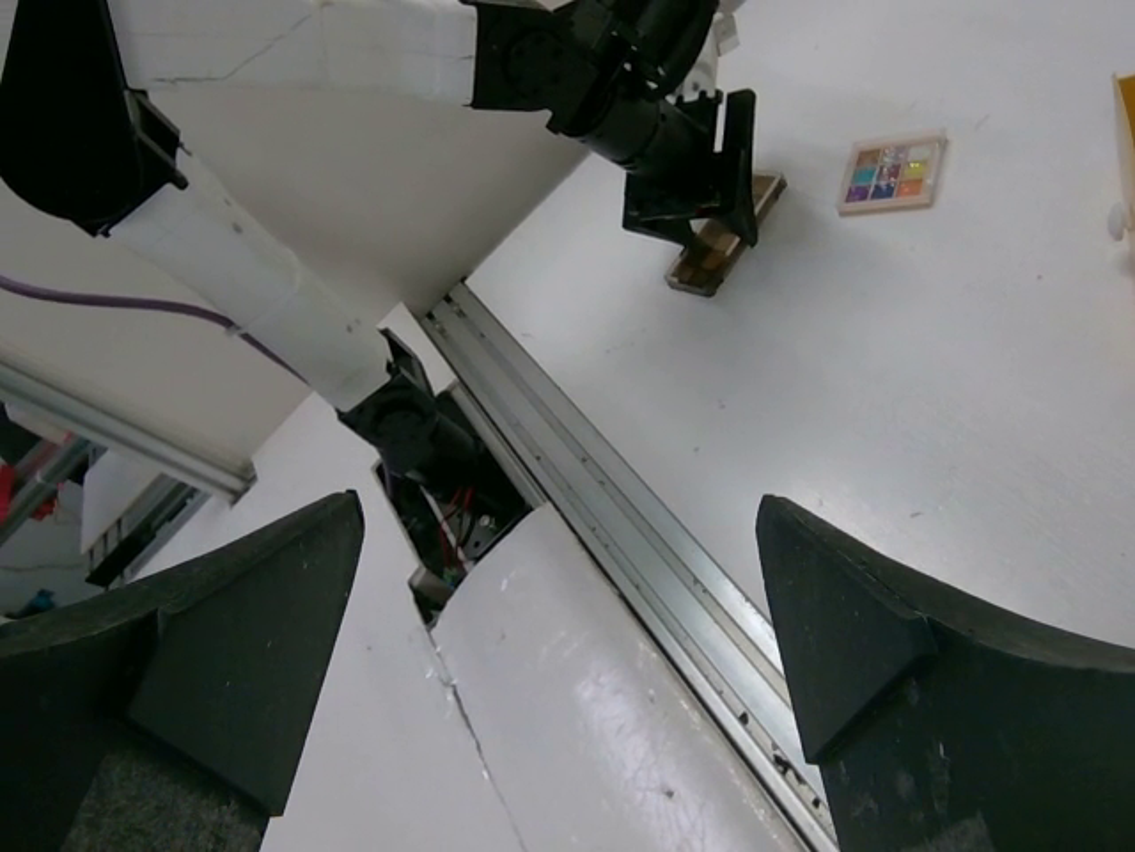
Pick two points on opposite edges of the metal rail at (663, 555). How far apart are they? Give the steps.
True size ~ 6.7 cm
Opposite edges: (619, 589), (691, 535)
Apparent size = sqrt((691 - 619)**2 + (589 - 535)**2) = 90 px
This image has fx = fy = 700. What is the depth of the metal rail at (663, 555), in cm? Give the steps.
Depth = focal length * true size / apparent size = 700 * 6.7 / 90 = 52.1 cm
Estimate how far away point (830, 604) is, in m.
0.105
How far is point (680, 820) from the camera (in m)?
0.398
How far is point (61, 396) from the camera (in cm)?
69.0
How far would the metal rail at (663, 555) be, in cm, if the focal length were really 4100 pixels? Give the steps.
Depth = focal length * true size / apparent size = 4100 * 6.7 / 90 = 305.2 cm
